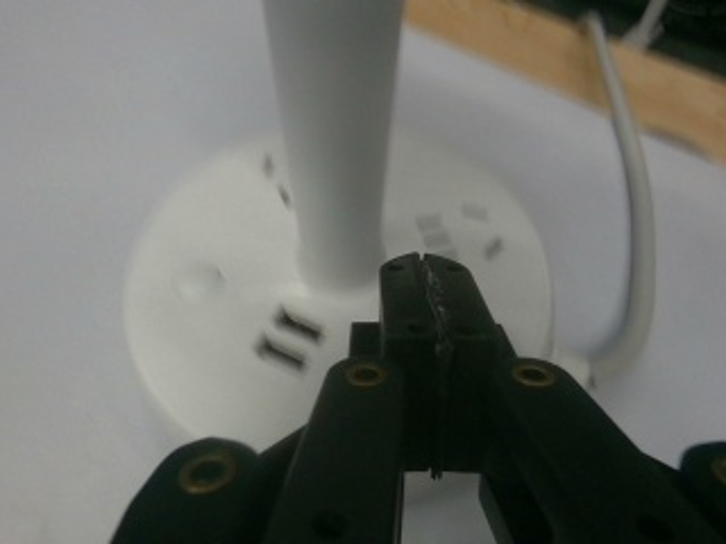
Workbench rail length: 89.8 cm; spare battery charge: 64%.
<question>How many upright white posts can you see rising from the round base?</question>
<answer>Just one.</answer>
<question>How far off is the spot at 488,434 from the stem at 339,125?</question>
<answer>about 5.8 cm</answer>
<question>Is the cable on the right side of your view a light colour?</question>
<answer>Yes, the cable is white or light grey.</answer>
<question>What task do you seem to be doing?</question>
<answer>Reaching towards the round white base with sockets.</answer>
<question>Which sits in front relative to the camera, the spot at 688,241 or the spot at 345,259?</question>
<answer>the spot at 345,259</answer>
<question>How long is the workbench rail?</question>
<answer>89.8 cm.</answer>
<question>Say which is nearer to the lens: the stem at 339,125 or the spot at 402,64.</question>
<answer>the stem at 339,125</answer>
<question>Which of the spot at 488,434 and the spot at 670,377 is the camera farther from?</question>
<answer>the spot at 670,377</answer>
